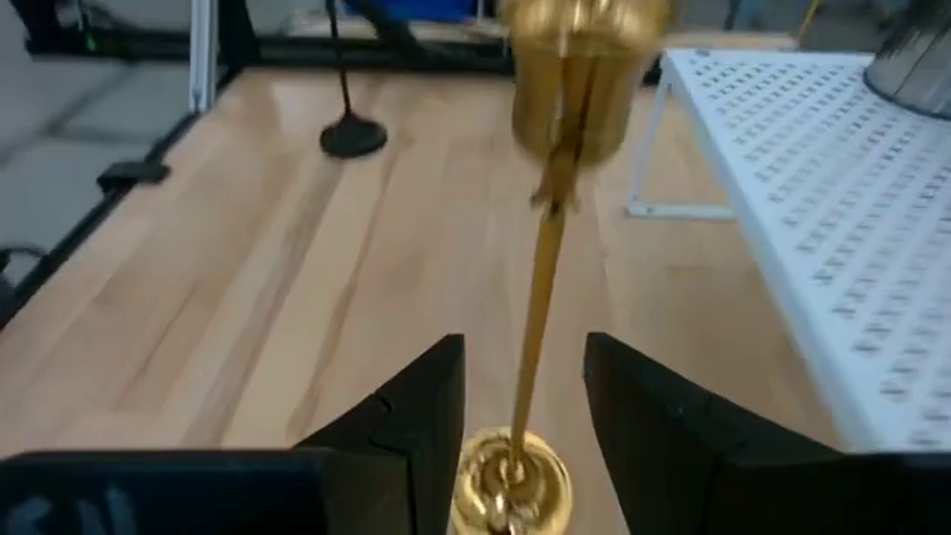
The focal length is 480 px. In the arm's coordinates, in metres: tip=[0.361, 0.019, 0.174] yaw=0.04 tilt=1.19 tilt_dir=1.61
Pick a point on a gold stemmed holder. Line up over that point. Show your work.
Gold stemmed holder: at (586, 42)
Spot straight below the gripper: below the image
Gap right in the image ~ 0.009 m
Gap up in the image ~ 0.016 m
Image right, in the arm's axes = (cos(yaw), sin(yaw)) = (cos(0.04), sin(0.04)) = (0.999, 0.040)
Image up, in the arm's axes = (-sin(yaw), cos(yaw)) = (-0.040, 0.999)
Move = gap right * image right + gap up * image up = 0.009 * (0.999, 0.040) + 0.016 * (-0.040, 0.999) = (0.008, 0.016) m
Goal = tip + move = (0.361, 0.019) + (0.008, 0.016) = (0.369, 0.035) m
Distance to move = sqrt(0.008**2 + 0.016**2) = 0.018 m
Lined up before moving (within 0.02 m)? 0.018 < 0.02, so yes
